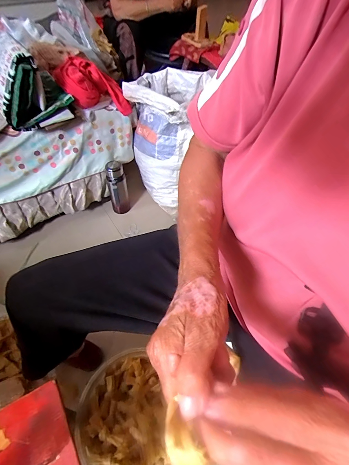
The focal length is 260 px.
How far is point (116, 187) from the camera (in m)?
1.020
